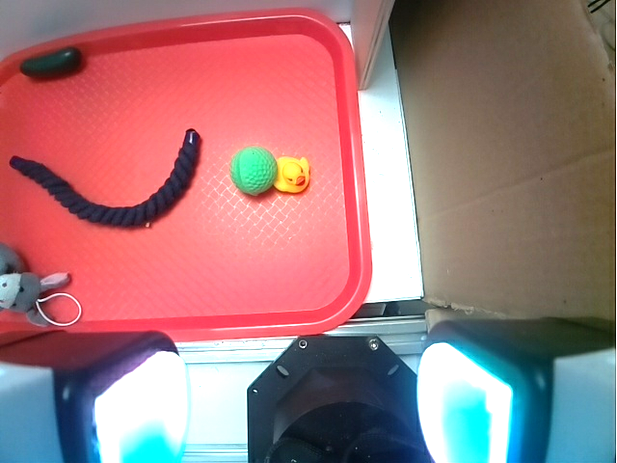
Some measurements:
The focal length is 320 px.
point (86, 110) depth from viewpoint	308 mm
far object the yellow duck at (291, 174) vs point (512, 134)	the yellow duck at (291, 174)
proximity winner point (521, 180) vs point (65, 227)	point (521, 180)
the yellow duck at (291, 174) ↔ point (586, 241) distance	200 mm
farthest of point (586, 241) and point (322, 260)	point (322, 260)
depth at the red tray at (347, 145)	292 mm
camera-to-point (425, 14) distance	234 mm
